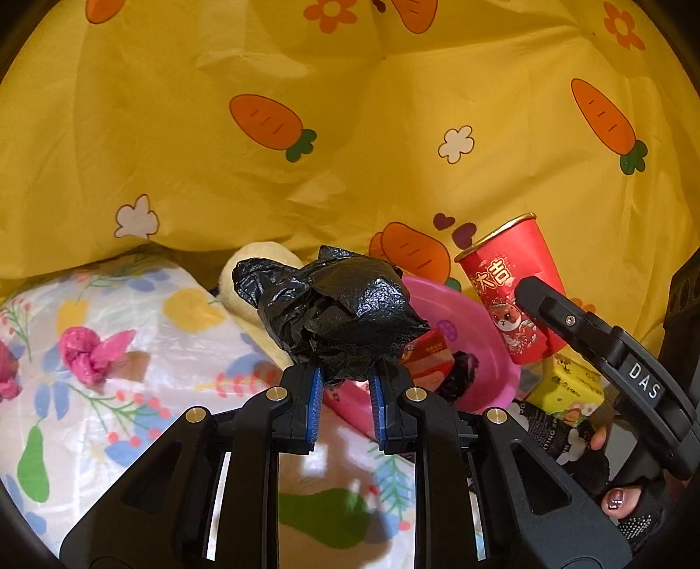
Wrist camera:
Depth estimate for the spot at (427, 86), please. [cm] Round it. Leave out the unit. 35
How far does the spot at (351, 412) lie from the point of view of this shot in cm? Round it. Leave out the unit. 22
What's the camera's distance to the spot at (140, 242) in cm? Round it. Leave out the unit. 27
